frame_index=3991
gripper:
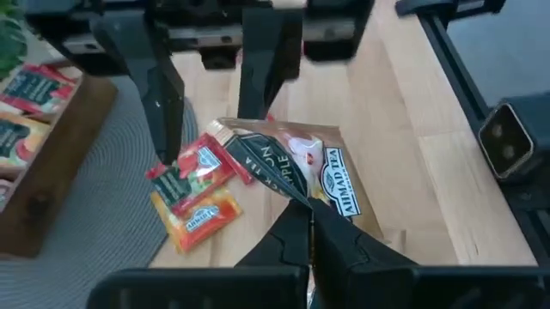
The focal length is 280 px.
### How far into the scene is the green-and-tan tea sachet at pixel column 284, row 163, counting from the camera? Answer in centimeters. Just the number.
10.7

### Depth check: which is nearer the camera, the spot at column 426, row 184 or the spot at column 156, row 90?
spot at column 156, row 90

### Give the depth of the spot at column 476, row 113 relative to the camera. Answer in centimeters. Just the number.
24.2

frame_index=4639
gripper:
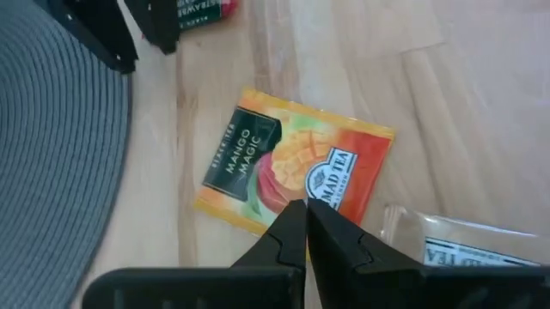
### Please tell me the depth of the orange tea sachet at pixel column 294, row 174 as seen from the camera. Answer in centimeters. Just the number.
13.0

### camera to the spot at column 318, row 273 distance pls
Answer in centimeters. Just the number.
9.0

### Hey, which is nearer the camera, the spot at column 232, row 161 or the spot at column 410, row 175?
spot at column 410, row 175

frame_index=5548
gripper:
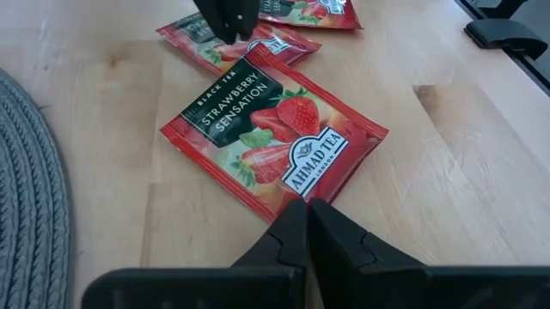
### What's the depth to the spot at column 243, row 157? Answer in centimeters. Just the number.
12.4

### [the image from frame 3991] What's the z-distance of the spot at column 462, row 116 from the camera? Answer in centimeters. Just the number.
24.4

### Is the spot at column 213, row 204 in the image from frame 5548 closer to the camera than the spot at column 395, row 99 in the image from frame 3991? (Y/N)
Y

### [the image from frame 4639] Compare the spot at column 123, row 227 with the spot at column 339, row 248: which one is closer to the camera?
spot at column 339, row 248

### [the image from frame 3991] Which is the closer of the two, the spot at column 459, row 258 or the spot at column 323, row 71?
spot at column 459, row 258

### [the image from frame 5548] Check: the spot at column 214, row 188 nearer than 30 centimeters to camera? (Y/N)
Y

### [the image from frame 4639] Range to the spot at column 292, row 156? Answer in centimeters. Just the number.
13.2

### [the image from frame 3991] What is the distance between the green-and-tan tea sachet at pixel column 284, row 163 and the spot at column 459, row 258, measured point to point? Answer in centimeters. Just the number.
16.3

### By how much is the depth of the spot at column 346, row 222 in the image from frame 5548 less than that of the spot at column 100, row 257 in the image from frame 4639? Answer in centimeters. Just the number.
6.2

